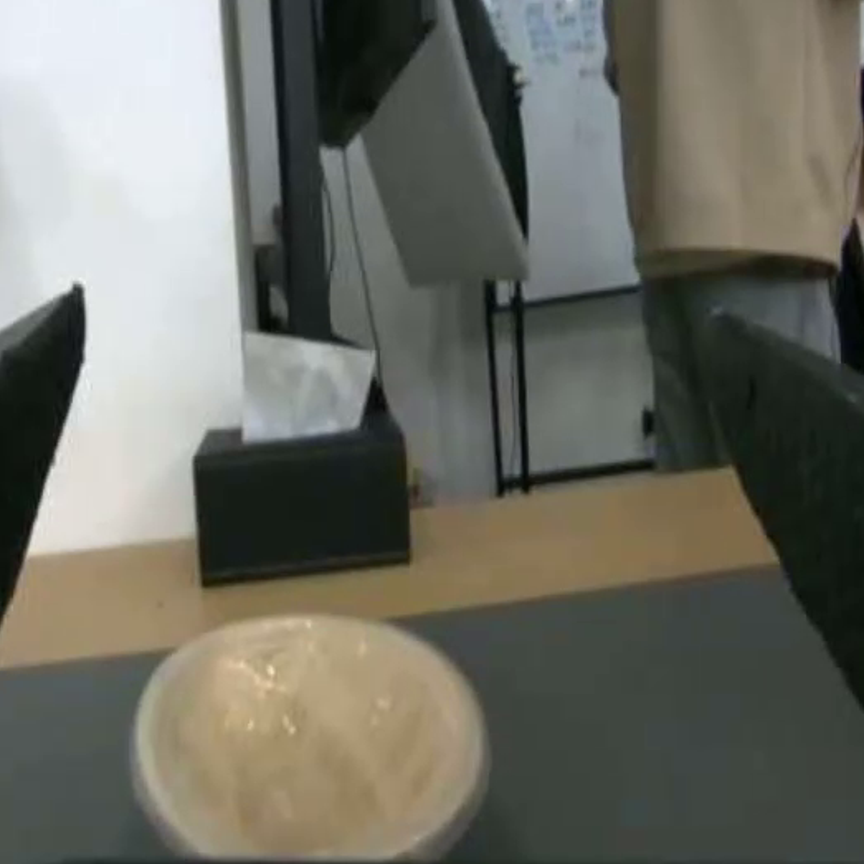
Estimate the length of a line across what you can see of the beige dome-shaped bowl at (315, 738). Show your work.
Real size ≈ 15.6 cm
Opposite edges: (132, 738), (484, 738)
Size in the image = 484 − 132 = 352 px
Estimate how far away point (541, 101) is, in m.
2.988
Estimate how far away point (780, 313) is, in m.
1.277
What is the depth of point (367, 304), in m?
3.115
